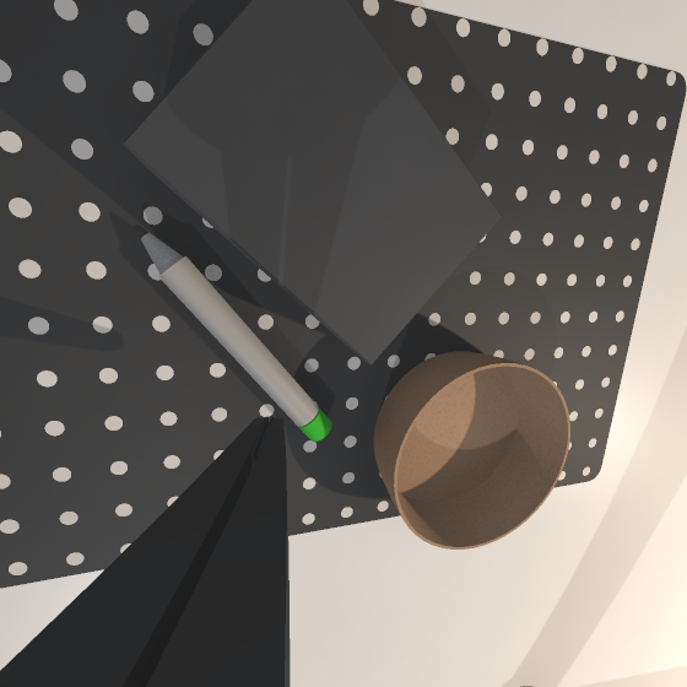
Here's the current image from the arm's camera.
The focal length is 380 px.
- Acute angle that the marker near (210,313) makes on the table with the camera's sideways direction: 54 deg
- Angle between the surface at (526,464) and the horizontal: 84 deg
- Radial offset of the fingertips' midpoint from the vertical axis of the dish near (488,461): 129 millimeters
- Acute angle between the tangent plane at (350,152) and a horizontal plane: 0 deg
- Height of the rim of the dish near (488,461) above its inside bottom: 37 millimeters
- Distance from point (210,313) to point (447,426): 162 millimeters
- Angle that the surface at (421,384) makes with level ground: 85 deg
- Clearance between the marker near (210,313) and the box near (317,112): 18 millimeters
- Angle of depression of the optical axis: 68 deg
